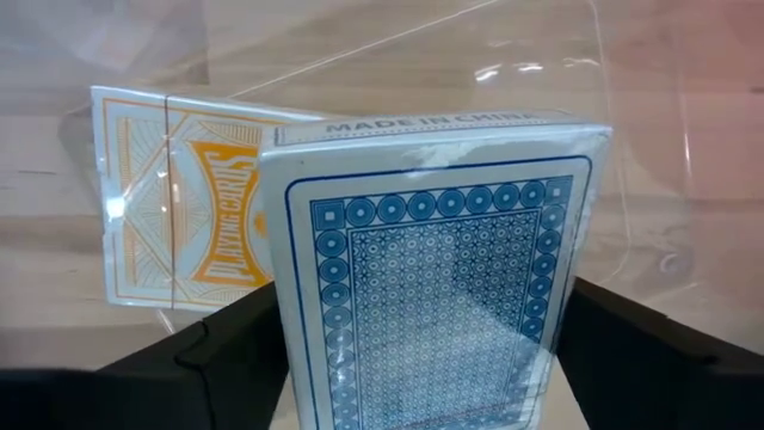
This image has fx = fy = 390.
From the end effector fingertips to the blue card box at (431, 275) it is 3.3 centimeters.
